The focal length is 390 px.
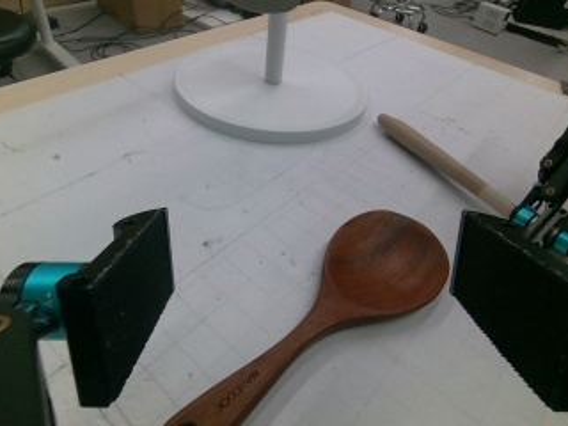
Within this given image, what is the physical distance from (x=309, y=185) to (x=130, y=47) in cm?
192.5

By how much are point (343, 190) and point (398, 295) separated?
0.108 meters

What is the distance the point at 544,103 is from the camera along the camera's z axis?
483mm

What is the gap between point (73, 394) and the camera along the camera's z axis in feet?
0.605

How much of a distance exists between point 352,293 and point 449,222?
12.2 centimetres

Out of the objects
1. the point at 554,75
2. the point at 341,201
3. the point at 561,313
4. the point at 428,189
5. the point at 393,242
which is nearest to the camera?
the point at 561,313

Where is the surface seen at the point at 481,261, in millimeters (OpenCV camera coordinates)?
(45, 11, 88)

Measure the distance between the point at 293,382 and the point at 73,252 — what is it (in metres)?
0.159

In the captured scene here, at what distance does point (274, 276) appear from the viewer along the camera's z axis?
0.813ft

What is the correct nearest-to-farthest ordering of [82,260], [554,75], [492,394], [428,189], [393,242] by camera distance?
[492,394]
[82,260]
[393,242]
[428,189]
[554,75]

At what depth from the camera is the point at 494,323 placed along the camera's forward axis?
0.275 feet

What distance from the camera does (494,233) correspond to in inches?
3.32

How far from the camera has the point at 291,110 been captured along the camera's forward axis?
0.376 meters

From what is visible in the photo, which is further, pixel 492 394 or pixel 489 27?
pixel 489 27

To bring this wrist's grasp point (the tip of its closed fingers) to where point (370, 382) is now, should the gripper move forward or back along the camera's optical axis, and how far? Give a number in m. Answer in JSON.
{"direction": "forward", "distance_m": 0.092}

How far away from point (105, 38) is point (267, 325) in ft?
7.048

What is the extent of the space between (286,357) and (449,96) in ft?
1.298

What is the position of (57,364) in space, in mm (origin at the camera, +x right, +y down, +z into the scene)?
(-116, 78, 193)

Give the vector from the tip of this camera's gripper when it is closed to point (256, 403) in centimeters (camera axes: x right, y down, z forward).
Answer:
(-2.0, 8.4, 7.0)

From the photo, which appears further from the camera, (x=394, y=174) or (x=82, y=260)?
(x=394, y=174)

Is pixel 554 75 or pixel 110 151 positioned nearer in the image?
pixel 110 151

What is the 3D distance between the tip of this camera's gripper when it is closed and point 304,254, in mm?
151

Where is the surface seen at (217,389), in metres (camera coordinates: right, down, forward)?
(-0.032, 0.084, 0.181)

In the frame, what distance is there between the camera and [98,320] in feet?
0.208

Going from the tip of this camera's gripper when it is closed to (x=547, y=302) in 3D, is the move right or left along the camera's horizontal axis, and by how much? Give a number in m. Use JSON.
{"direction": "right", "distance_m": 0.040}

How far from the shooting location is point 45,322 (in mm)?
70

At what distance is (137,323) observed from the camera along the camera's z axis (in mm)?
78
